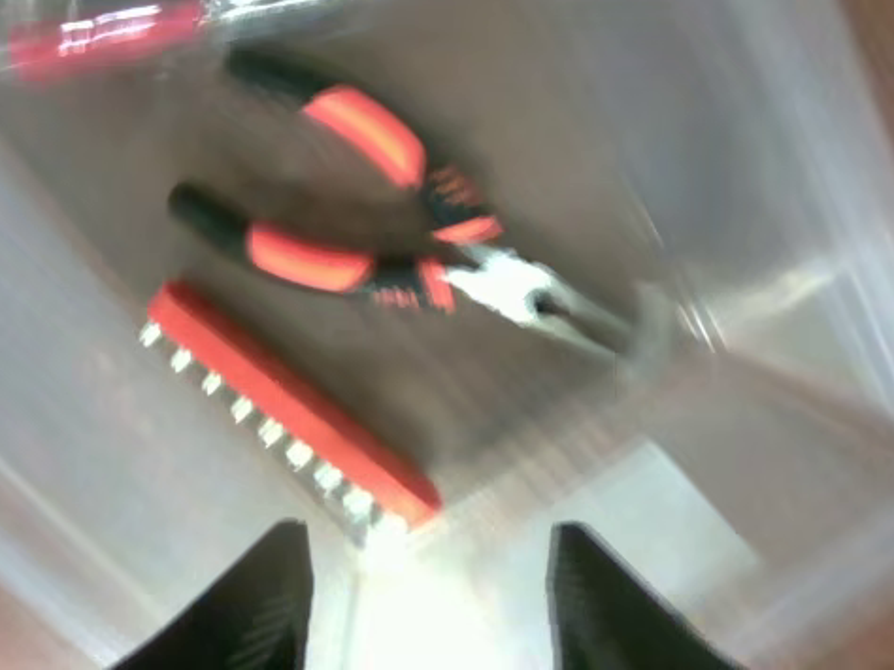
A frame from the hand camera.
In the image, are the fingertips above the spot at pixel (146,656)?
yep
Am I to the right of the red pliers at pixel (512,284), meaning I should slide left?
nope
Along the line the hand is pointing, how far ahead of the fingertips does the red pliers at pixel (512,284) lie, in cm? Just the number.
12.8
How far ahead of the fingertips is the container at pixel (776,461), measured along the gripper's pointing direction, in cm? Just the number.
13.5
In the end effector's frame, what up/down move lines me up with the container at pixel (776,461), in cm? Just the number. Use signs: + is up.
-8.3
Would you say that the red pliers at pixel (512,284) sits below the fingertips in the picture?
nope
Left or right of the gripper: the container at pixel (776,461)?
right
